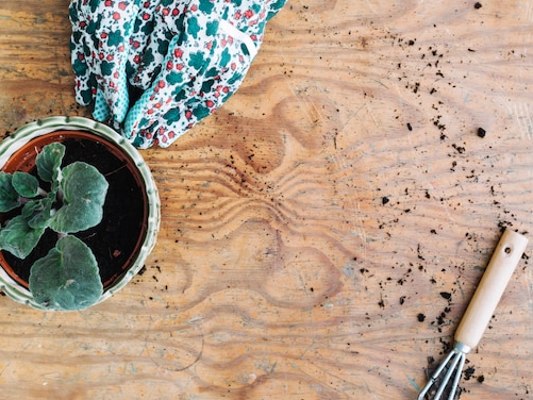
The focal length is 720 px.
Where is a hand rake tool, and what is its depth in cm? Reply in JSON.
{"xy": [475, 319], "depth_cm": 73.9}
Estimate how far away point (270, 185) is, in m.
0.75
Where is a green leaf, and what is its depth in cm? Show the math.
Location: (66, 277)
Edge pixels: (43, 305), (89, 249)
Size in pixels = sqrt((89 - 43)^2 + (305 - 249)^2) = 72 px
Real size ≈ 5.7 cm
Distance = focal length * real size / size in pixels = 720 * 5.7 / 72 = 57.0 cm
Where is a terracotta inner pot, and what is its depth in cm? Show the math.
Location: (116, 206)
Edge pixels: (73, 132), (107, 287)
Size in pixels = sqrt((107 - 73)^2 + (287 - 132)^2) = 159 px
Real size ≈ 14.8 cm
Distance = focal length * real size / size in pixels = 720 * 14.8 / 159 = 67.0 cm
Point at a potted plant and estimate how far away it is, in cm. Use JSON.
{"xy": [56, 215], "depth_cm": 56.0}
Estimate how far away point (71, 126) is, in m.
0.64
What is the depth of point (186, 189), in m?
0.75
